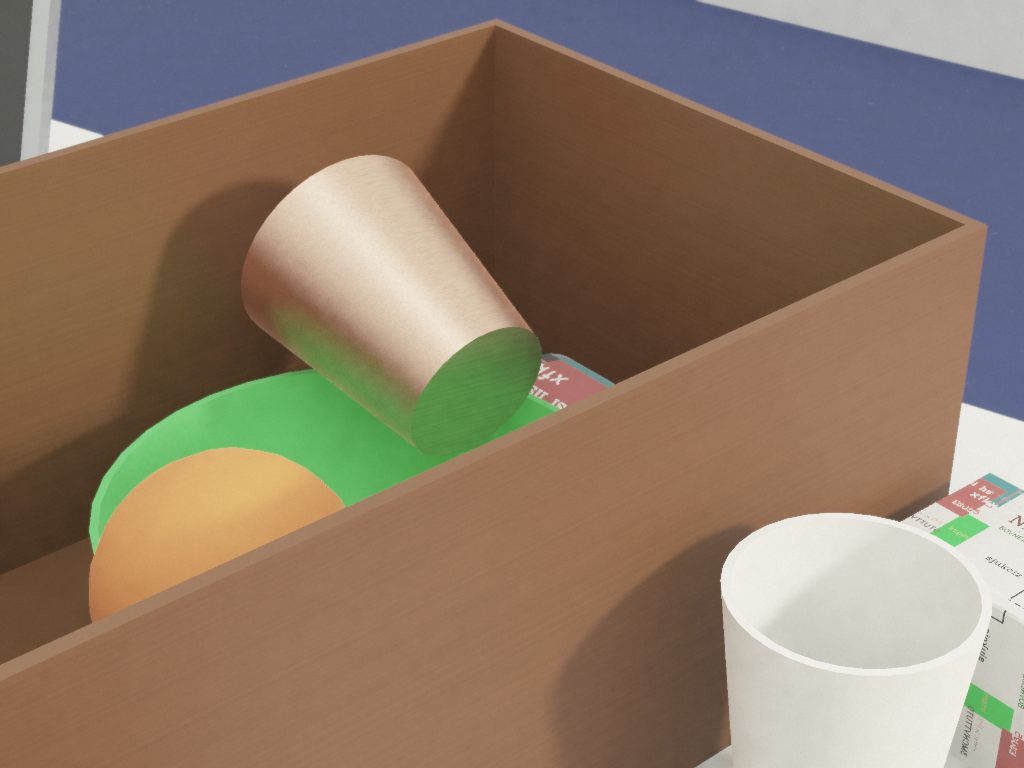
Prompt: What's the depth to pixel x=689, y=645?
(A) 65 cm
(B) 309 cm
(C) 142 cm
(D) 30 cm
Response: (A)

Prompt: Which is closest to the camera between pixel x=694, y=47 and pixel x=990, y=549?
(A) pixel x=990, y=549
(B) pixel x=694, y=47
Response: (A)

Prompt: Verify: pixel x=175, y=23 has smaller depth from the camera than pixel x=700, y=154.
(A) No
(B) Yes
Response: (A)

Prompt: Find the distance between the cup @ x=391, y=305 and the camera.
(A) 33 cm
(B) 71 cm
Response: (B)

